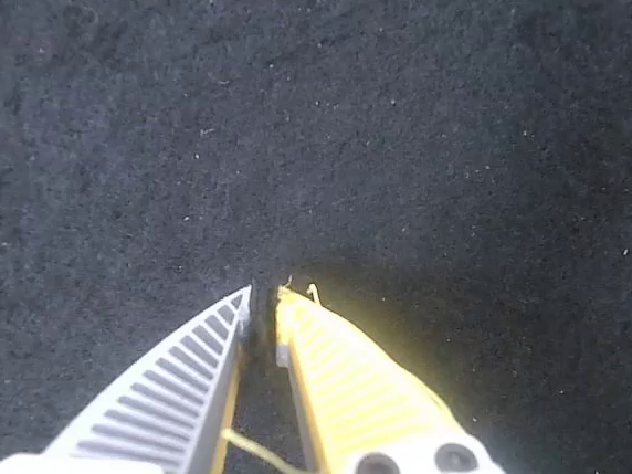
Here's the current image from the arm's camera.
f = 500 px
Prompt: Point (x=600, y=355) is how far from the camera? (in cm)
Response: Close to 15.4cm.

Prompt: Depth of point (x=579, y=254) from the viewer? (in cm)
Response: Maybe 14.9cm.

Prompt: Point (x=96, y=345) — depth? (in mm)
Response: I'd say 143mm.

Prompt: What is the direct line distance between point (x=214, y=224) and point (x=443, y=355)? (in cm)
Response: That's roughly 7.7cm.

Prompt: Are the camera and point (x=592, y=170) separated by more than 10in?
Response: No

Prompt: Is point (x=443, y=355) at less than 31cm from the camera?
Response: Yes

